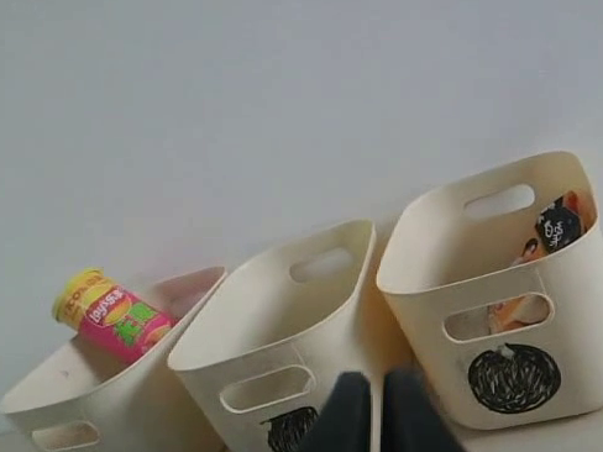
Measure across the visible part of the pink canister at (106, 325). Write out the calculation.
Physical span: about 6.7 cm
Opposite edges: (94, 345), (128, 292)
Span in the image = sqrt((128 - 94)^2 + (345 - 292)^2) = 63 px
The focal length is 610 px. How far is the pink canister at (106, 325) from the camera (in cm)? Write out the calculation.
Depth = focal length * physical span / span in the image = 610 * 6.7 / 63 = 64.9 cm
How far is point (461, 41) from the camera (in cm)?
58.2
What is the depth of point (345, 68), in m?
0.610
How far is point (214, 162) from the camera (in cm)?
67.8
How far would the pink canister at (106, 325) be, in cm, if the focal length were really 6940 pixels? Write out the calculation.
Depth = focal length * physical span / span in the image = 6940 * 6.7 / 63 = 738.1 cm
